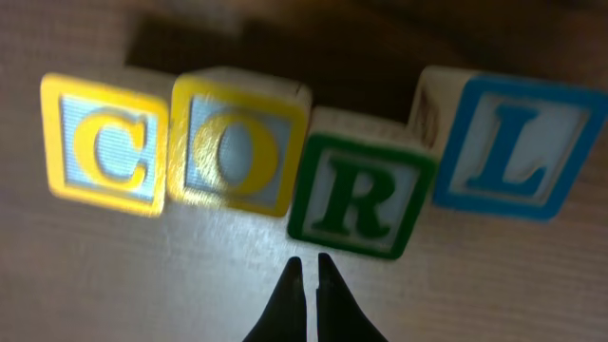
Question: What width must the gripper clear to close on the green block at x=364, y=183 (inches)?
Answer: 1.1in

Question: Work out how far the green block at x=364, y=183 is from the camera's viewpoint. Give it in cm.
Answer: 7.0cm

